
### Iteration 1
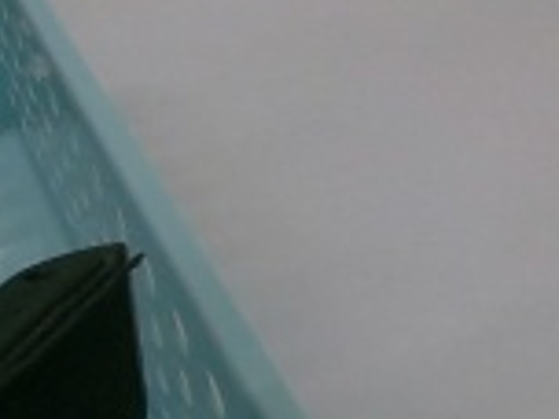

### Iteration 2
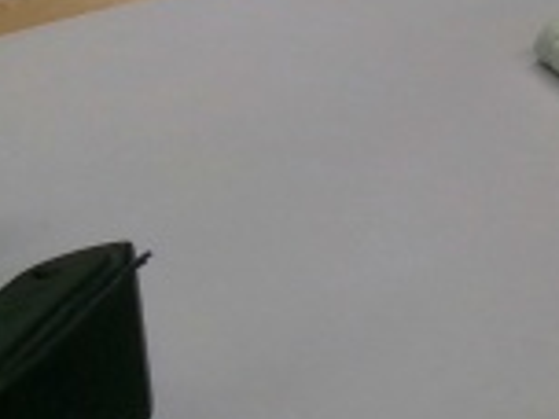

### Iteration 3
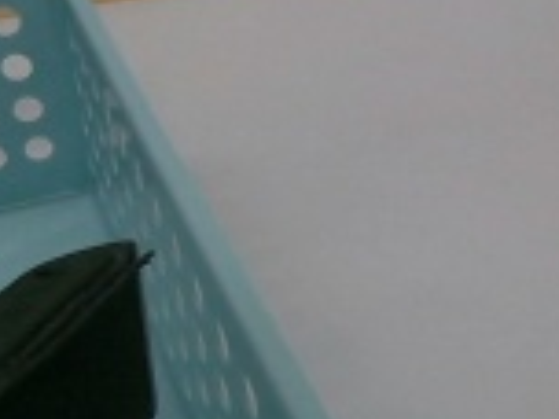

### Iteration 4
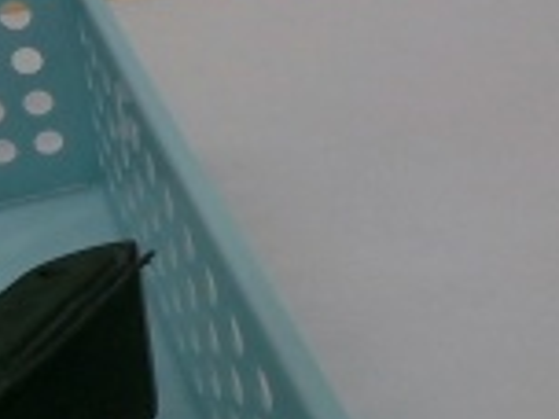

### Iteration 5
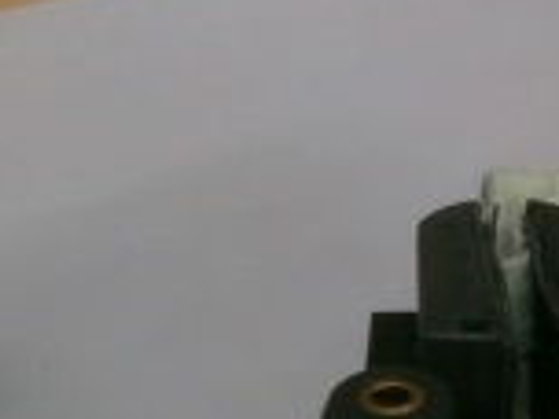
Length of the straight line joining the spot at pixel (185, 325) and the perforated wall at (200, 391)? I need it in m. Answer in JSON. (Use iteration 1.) {"value_m": 0.012}
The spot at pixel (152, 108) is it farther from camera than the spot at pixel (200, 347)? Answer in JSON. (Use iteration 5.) {"value": true}
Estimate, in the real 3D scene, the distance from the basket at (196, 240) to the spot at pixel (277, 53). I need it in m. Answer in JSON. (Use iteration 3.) {"value_m": 0.237}
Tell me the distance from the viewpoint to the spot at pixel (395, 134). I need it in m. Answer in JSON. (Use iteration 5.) {"value_m": 0.350}
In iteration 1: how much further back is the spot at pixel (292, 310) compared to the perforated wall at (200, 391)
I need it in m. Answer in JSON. {"value_m": 0.090}
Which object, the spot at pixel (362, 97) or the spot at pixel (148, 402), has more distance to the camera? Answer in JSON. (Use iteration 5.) {"value": "spot at pixel (362, 97)"}
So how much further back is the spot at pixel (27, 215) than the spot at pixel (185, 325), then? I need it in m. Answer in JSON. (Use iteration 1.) {"value_m": 0.120}
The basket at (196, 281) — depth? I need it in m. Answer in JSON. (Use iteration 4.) {"value_m": 0.191}
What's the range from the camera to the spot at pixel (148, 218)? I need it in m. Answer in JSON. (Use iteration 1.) {"value_m": 0.144}
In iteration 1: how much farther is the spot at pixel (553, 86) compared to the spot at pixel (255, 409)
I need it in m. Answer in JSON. {"value_m": 0.193}
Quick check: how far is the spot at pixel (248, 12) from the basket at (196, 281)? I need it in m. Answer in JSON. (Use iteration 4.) {"value_m": 0.254}
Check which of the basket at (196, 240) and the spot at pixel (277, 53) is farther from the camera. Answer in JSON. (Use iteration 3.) {"value": "spot at pixel (277, 53)"}
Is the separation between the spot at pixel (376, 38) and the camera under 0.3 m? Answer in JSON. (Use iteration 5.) {"value": false}
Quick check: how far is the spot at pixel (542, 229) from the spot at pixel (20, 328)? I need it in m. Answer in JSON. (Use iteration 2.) {"value_m": 0.246}
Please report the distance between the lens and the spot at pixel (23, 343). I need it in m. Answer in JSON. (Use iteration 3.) {"value_m": 0.077}
